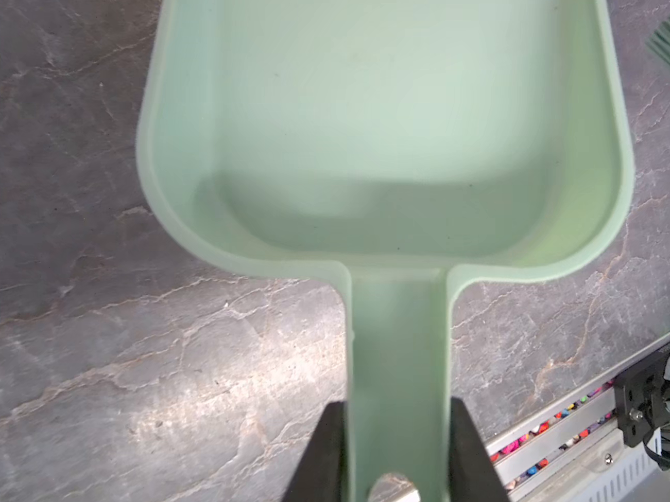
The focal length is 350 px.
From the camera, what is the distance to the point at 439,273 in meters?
0.08

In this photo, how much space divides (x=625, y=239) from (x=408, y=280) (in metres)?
0.36

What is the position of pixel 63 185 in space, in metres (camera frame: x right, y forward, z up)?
(-0.123, 0.179, 0.029)

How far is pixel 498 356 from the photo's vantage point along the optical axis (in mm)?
267

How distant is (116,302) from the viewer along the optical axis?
0.621ft

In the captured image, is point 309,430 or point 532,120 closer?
point 532,120

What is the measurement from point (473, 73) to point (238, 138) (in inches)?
3.39

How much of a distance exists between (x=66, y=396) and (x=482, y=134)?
0.704ft

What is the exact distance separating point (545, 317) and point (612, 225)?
23.2 centimetres

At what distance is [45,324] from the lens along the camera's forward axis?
7.17 inches

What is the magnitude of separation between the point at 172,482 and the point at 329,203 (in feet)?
0.56

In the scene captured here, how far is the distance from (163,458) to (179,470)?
0.01 meters

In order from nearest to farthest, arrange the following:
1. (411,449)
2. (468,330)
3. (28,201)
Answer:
(411,449), (28,201), (468,330)

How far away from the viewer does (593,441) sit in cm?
31.7

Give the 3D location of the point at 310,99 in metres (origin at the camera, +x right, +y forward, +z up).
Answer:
(-0.008, 0.122, 0.050)

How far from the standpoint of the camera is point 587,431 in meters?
0.32

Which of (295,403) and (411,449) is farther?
(295,403)

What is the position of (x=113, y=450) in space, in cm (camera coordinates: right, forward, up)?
(-10.5, 19.5, -9.0)

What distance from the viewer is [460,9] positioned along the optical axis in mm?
119

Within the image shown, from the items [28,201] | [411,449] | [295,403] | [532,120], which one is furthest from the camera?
[295,403]

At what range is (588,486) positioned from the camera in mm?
314

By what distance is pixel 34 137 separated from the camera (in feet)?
0.57

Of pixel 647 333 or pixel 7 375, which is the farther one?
pixel 647 333
